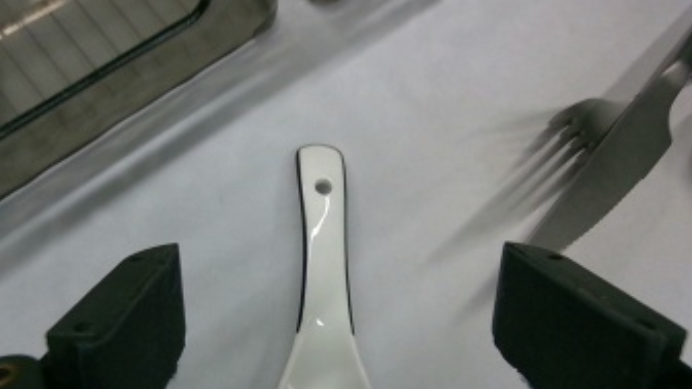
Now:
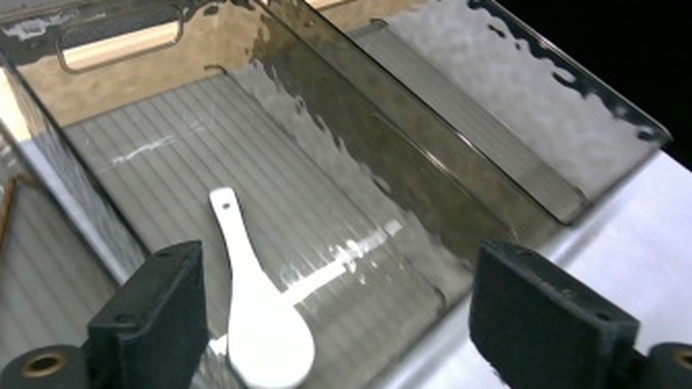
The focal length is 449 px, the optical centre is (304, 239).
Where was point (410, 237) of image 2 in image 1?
out of view
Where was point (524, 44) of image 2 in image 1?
out of view
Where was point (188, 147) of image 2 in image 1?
out of view
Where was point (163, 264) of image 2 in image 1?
on the gripper
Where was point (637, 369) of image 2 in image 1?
on the gripper
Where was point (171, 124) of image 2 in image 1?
out of view
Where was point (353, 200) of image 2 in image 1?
out of view
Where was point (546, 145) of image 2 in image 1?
out of view
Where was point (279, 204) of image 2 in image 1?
out of view
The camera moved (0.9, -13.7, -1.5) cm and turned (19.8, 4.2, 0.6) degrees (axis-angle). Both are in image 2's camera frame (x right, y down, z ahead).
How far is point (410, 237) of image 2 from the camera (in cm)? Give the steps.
In image 1: out of view, so can't triangulate
Depth by eye: about 30.4 cm
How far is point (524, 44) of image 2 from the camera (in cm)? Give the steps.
In image 1: out of view, so can't triangulate
Depth by eye: about 34.8 cm
